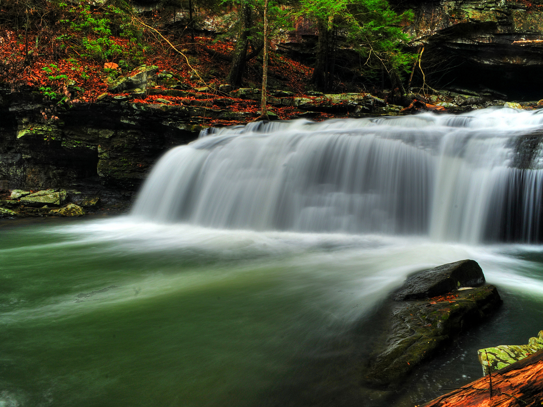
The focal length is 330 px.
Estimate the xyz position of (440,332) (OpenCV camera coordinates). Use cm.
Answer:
(125, 95, 243)

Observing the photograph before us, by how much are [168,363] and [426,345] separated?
71.9 inches

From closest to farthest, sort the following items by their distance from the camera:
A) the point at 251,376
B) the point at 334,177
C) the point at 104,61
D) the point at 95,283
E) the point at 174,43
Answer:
the point at 251,376, the point at 95,283, the point at 334,177, the point at 104,61, the point at 174,43

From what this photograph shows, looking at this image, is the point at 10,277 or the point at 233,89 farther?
the point at 233,89

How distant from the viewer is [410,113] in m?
12.6

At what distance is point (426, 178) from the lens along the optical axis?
696cm

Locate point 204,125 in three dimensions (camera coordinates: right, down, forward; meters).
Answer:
(-2.07, -2.41, 10.41)

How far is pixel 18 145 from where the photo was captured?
34.1 feet

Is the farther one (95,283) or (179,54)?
(179,54)

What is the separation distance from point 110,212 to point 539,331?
1062 cm

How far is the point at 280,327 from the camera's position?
2975 mm

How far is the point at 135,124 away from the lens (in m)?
10.2

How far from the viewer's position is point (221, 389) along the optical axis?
214 centimetres

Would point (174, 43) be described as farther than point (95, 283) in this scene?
Yes

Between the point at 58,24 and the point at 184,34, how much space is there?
5492 mm

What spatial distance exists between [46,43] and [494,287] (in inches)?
576

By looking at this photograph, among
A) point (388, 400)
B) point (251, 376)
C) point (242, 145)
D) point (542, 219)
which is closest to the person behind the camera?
point (388, 400)

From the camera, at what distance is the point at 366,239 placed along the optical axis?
6469mm

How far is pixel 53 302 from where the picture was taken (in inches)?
139

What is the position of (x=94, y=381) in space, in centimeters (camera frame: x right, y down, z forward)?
(-116, 117, 223)

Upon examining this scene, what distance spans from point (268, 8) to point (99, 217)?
9587 mm

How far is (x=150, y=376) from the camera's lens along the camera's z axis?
228cm

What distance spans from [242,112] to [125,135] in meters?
3.75
